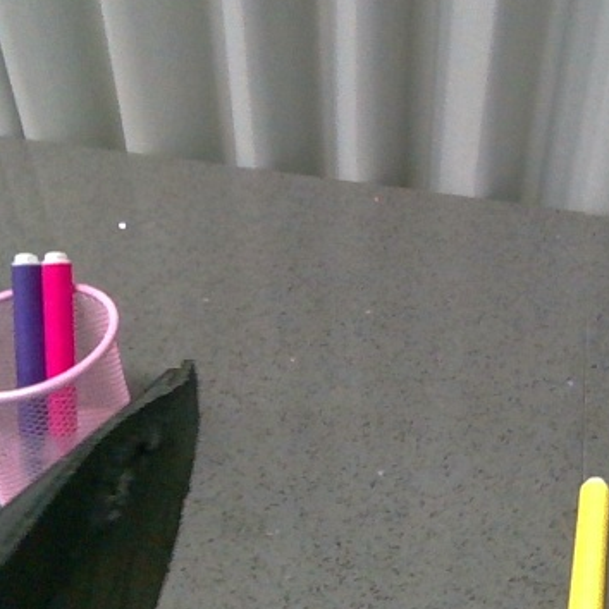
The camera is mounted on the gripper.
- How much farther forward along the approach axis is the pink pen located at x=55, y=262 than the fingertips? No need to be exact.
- About 23 centimetres.
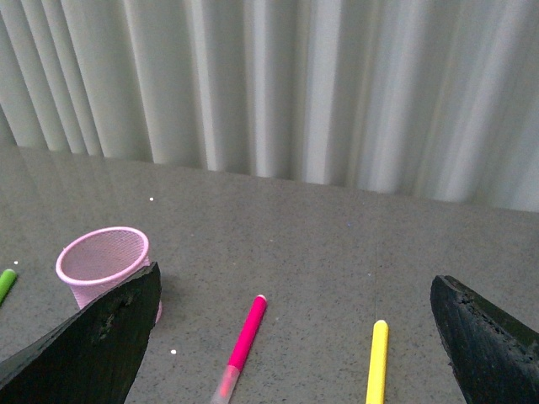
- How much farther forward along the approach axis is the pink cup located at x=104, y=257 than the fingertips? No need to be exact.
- About 23 centimetres.
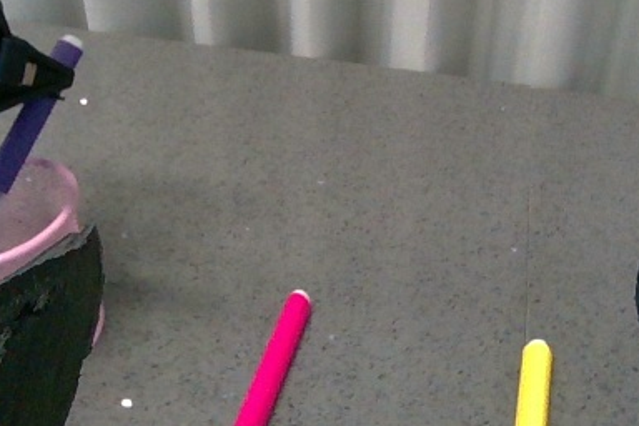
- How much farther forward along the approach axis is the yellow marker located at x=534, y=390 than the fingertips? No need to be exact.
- About 15 centimetres.
